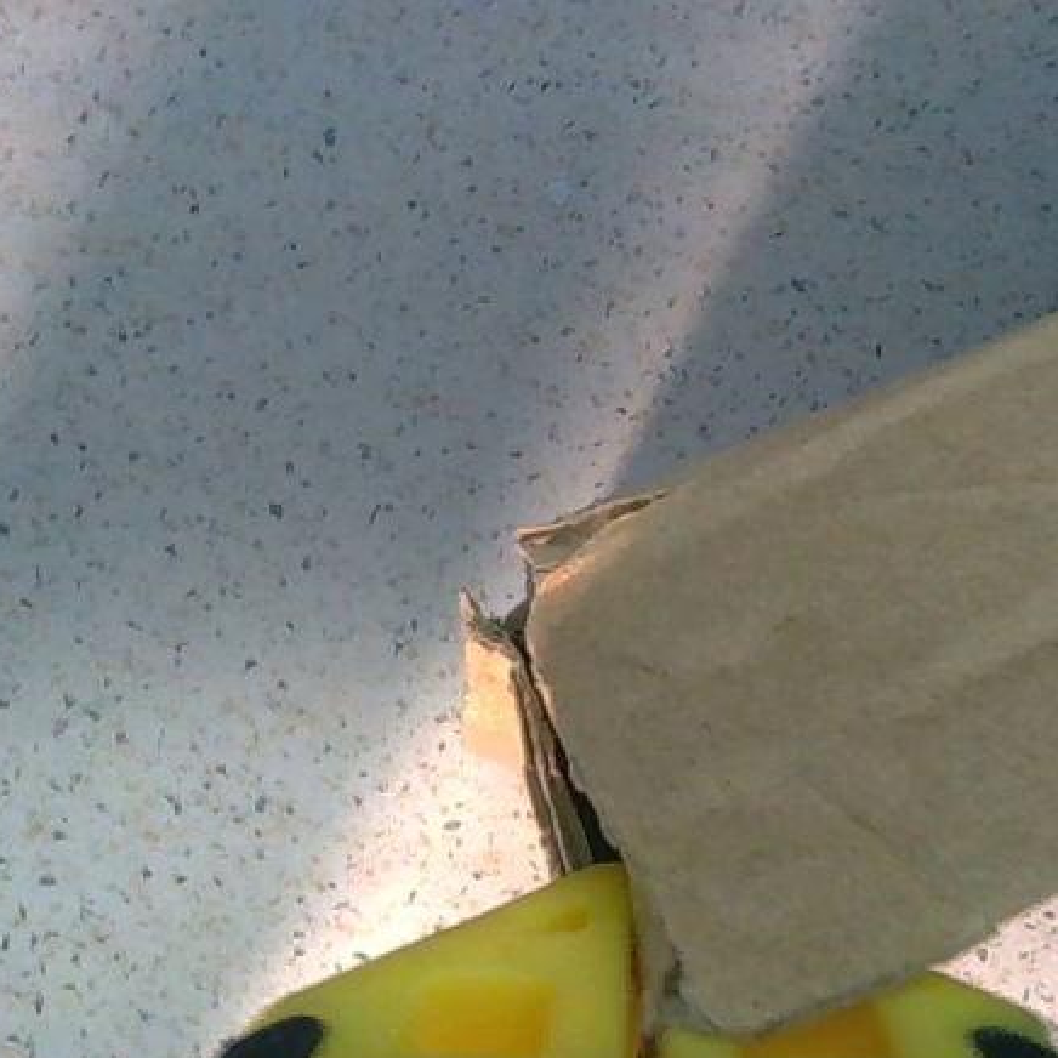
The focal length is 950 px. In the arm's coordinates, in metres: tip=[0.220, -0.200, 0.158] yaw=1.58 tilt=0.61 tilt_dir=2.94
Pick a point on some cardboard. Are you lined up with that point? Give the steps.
Cardboard: at (950, 702)
Where the gripper would land if lowered vertically: (562, 787)
Offset right in the picture ≈ 0.025 m
Offset up in the picture ≈ 0.023 m
Picture right, in the arm's axes = (cos(yaw), sin(yaw)) = (cos(1.58), sin(1.58)) = (-0.009, 1.000)
Picture up, in the arm's axes = (-sin(yaw), cos(yaw)) = (-1.000, -0.009)
Move = offset right × picture right + offset up × picture up = 0.025 × (-0.009, 1.000) + 0.023 × (-1.000, -0.009) = (-0.023, 0.025) m
Goal = tip + move = (0.220, -0.200) + (-0.023, 0.025) = (0.197, -0.175) m
Distance to move = √((-0.023)² + 0.025²) = 0.034 m
Lined up (within 0.02 m)? 0.034 ≥ 0.02, so no
